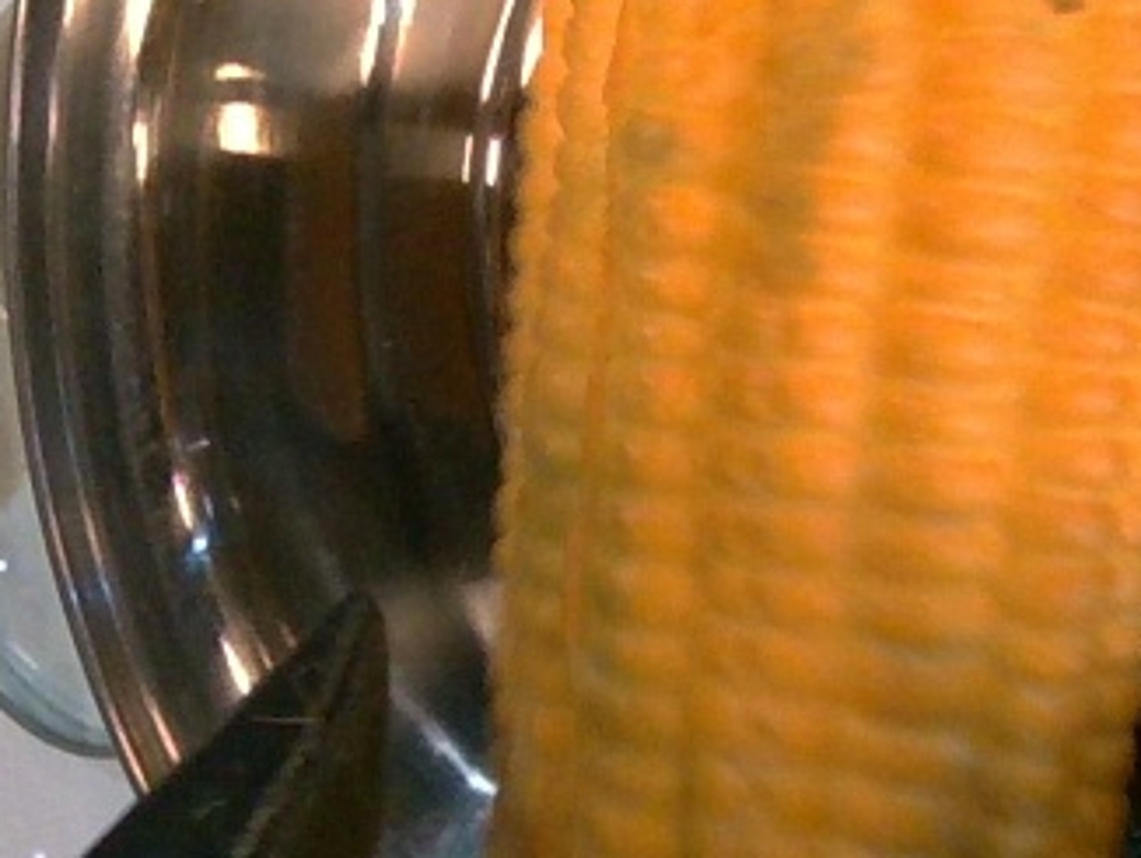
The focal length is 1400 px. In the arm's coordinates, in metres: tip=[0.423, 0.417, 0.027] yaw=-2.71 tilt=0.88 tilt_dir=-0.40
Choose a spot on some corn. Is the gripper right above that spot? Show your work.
Corn: at (869, 187)
Spot straight below the gripper: (743, 648)
Offset right in the picture ≈ 0.016 m
Offset up in the picture ≈ 0.030 m
Picture right, in the arm's axes = (cos(yaw), sin(yaw)) = (cos(-2.71), sin(-2.71)) = (-0.908, -0.418)
Picture up, in the arm's axes = (-sin(yaw), cos(yaw)) = (0.418, -0.908)
Move = offset right × picture right + offset up × picture up = 0.016 × (-0.908, -0.418) + 0.030 × (0.418, -0.908) = (-0.002, -0.034) m
Goal = tip + move = (0.423, 0.417) + (-0.002, -0.034) = (0.421, 0.383) m
Length of the move = √((-0.002)² + (-0.034)²) = 0.034 m
Lined up (within 0.02 m)? 0.034 ≥ 0.02, so no
